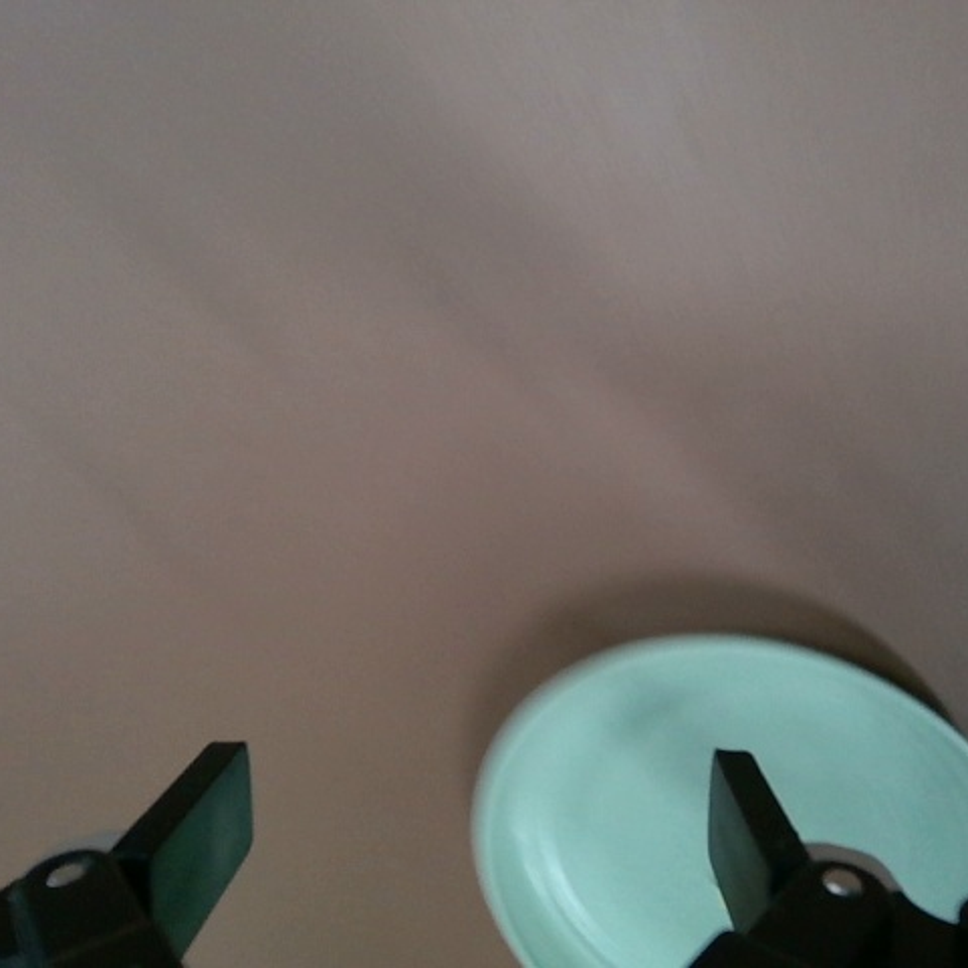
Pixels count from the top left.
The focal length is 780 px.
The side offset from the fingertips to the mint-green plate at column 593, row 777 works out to four centimetres right.
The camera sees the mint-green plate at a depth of thirty-one centimetres.
